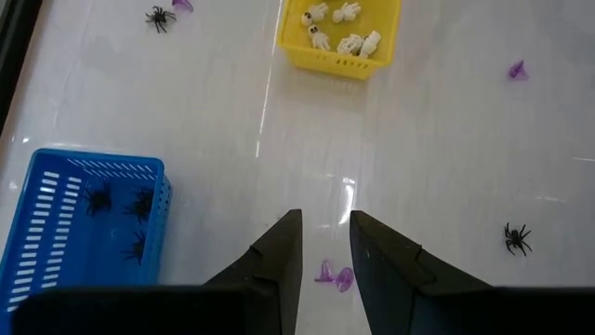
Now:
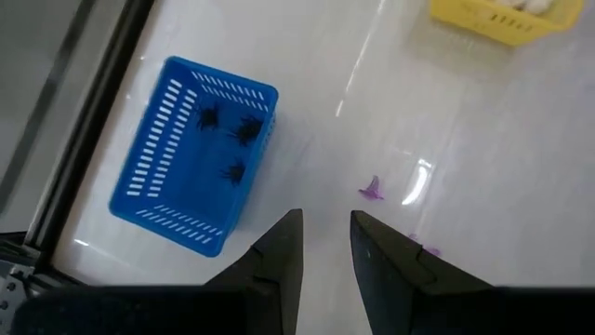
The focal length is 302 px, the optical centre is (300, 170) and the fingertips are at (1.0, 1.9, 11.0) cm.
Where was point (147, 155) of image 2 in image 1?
[28, 259]
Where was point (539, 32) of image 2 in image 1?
[373, 68]
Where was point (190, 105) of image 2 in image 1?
[74, 192]
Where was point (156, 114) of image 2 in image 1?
[33, 213]
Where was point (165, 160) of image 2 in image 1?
[54, 258]
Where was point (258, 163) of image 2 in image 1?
[161, 233]
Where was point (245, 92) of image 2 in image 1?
[131, 168]
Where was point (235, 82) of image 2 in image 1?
[118, 161]
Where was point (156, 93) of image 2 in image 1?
[28, 191]
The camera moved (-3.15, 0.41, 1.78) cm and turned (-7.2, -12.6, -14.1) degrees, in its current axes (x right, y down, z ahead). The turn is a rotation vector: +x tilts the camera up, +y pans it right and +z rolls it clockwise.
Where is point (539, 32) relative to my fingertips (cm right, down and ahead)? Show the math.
Match in image 1: (373, 68)
Lens distortion: small
Corrected for the turn = (373, 68) rotated by (7.2, 12.6, 14.1) degrees = (486, 45)
Parallax in x = 486 - 539 = -53 px
Pixels from centre = 486 - 300 = 186 px
Depth = (focal length * move right - pixels from centre * move ahead) / parallax = (302 * (-3.15) - 186 * 1.78) / (-53) = (-951.3 - 331.08) / (-53) = -1282.38 / (-53) = 24.2 cm
Right of the camera: about 19.5 cm
Down from the camera: about -11.2 cm
Offset = (right, down, depth) - fingertips = (19.5, -11.2, 24.2) - (1.0, 1.9, 11.0) = (18.5, -13.1, 13.2) cm
Between the fingers? no
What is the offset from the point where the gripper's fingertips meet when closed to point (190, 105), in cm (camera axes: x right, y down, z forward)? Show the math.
Match in image 1: (74, 192)
Lens distortion: small, but the parallax is too slight for a reliable depth
Depth by eye: about 31.1 cm
Right of the camera = (x - centre x) * depth / focal length = (190 - 300) * 31.1 / 302 = -11.3 cm
Down from the camera = (y - centre y) * depth / focal length = (105 - 170) * 31.1 / 302 = -6.7 cm
Offset = (right, down, depth) - fingertips = (-11.3, -6.7, 31.1) - (1.0, 1.9, 11.0) = (-12.3, -8.6, 20.1) cm
Between the fingers? no
